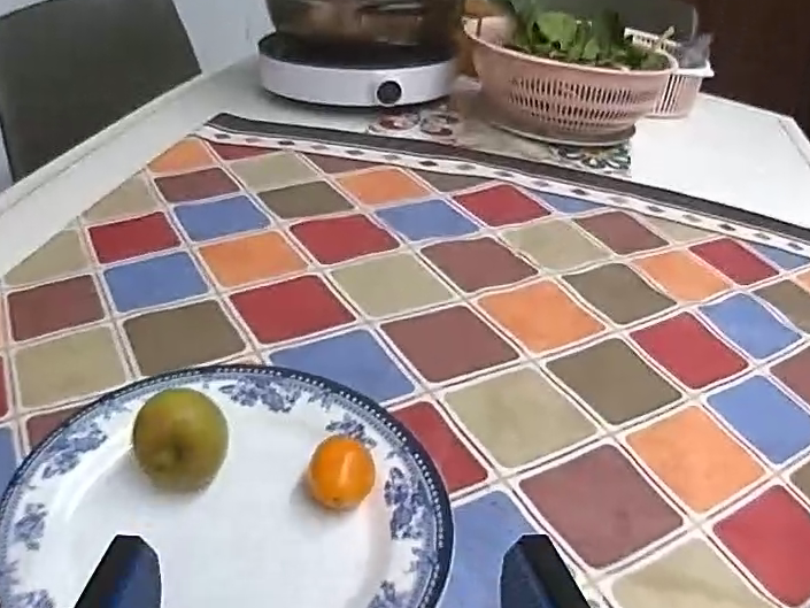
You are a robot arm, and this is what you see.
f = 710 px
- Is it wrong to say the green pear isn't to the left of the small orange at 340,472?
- Yes
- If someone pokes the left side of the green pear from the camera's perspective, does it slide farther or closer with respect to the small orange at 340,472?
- Closer
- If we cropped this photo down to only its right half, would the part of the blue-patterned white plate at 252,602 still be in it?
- No
